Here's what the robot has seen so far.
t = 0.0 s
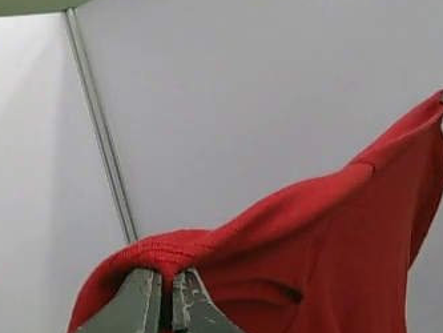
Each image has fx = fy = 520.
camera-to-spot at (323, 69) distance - 104 centimeters.
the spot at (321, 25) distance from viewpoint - 103 centimeters.
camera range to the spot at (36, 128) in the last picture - 115 centimeters.
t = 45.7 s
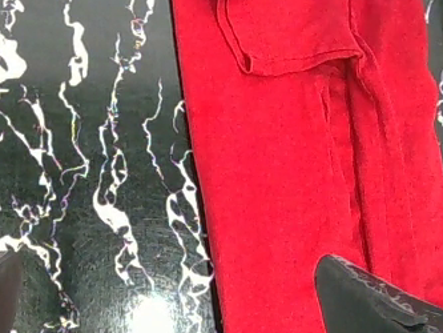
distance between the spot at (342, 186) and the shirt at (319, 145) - 4 centimeters.
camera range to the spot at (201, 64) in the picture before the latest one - 117 centimeters.
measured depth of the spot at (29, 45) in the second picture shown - 39 centimeters.
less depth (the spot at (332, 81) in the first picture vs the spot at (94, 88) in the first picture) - The spot at (332, 81) in the first picture.
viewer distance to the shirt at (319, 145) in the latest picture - 43 centimeters.
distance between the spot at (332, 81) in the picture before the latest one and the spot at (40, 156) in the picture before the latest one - 65 centimeters.
